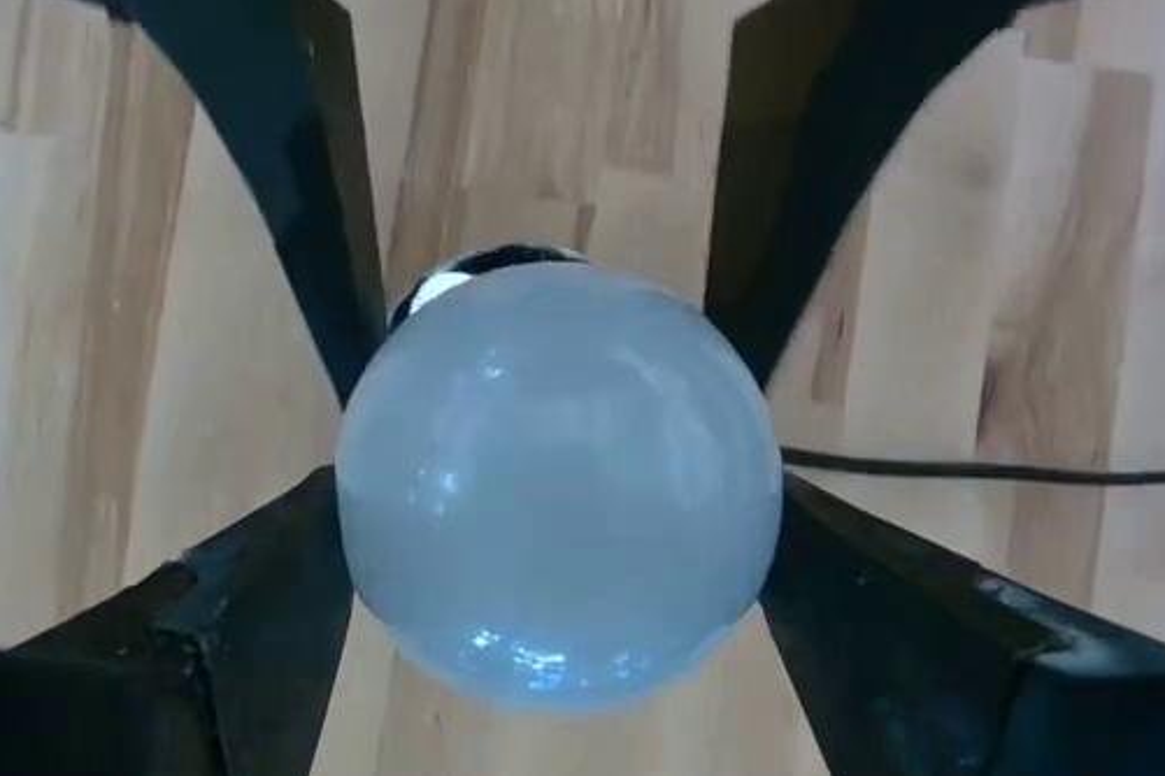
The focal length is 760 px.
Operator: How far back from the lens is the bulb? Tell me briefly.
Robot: Depth: 8.5 cm.
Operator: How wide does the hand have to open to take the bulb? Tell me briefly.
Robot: About 5.4 cm.
